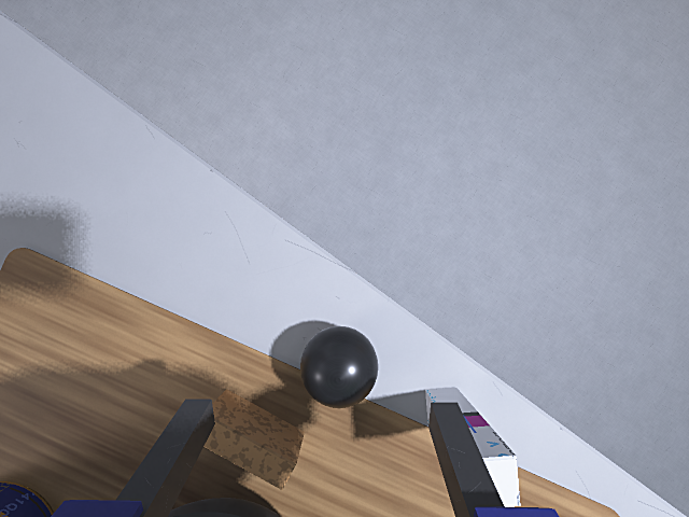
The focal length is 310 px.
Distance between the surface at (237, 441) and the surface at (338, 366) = 6 cm
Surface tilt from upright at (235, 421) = 0°
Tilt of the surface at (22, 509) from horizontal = 90°
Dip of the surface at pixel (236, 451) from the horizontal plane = 0°
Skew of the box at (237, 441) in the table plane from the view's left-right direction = 28°
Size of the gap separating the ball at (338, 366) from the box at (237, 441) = 3 cm
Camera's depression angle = 89°
